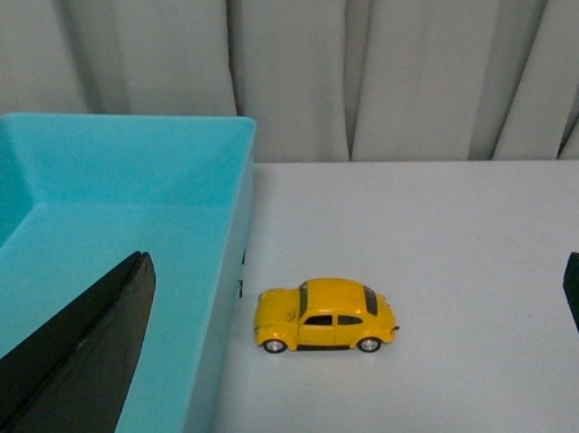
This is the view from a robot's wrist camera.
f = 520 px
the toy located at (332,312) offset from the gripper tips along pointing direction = 17.2 cm
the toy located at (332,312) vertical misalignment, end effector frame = 20.8 cm down
